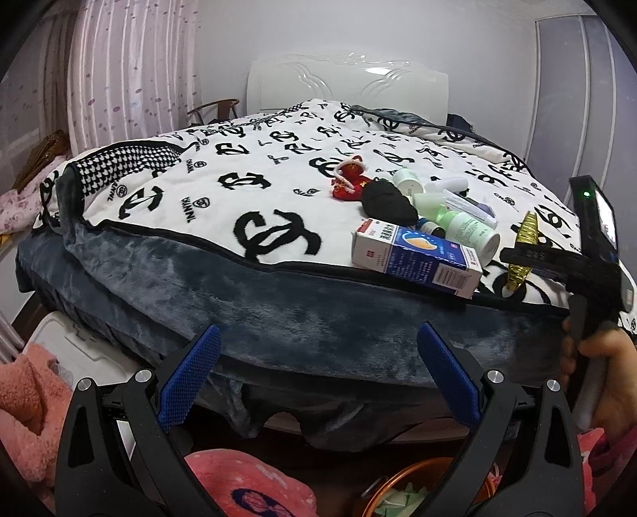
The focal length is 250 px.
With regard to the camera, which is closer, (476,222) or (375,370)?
(375,370)

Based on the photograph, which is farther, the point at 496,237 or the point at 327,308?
the point at 496,237

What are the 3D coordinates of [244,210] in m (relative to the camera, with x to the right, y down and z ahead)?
(-0.100, -0.063, 0.304)

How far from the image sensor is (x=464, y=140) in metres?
0.76

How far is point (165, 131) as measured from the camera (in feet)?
4.91

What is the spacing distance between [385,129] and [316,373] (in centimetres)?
104.3

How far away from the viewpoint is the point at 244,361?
0.19 metres

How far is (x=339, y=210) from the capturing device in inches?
12.61

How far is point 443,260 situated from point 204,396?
0.28 m

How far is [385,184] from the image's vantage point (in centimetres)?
30.2

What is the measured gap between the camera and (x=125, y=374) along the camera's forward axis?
10.40 inches

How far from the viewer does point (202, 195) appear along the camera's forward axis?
0.33 meters

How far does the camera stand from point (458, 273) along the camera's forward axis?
0.588ft

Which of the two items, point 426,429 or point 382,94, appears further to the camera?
point 382,94

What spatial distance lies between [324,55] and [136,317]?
2.29 metres

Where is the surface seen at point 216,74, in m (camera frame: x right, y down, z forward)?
(-1.029, -1.816, 1.736)

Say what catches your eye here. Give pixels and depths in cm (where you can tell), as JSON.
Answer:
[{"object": "blue-white medicine box", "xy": [414, 259], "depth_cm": 19.0}, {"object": "orange-rimmed bin", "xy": [382, 483]}, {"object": "clip", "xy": [526, 231]}, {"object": "red knitted trinket", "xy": [348, 183], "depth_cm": 33.3}, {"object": "black cloth", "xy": [386, 203], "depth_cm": 28.5}]

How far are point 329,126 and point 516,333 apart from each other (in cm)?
95.4
